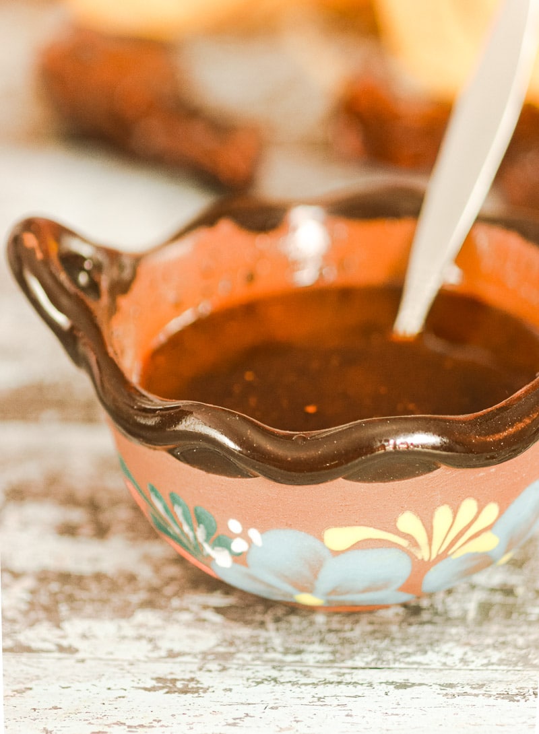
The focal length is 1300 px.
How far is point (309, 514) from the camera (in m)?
0.246
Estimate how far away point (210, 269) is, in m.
0.335
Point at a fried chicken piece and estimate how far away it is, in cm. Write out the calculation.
Pixel: (143, 106)
Opposite edges: (44, 50), (253, 172)
Size in pixels = √((253 − 44)² + (172 − 50)²) = 242 px
Actual size ≈ 9.2 cm
Distance = focal length × actual size ÷ size in pixels = 1300 × 9.2 ÷ 242 = 49.4 cm
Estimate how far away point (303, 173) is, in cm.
49.5
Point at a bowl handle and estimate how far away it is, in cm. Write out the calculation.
Pixel: (67, 280)
Opposite edges: (27, 219), (101, 343)
Size in pixels = √((101 − 27)² + (343 − 219)²) = 144 px
Actual size ≈ 3.1 cm
Distance = focal length × actual size ÷ size in pixels = 1300 × 3.1 ÷ 144 = 28.0 cm
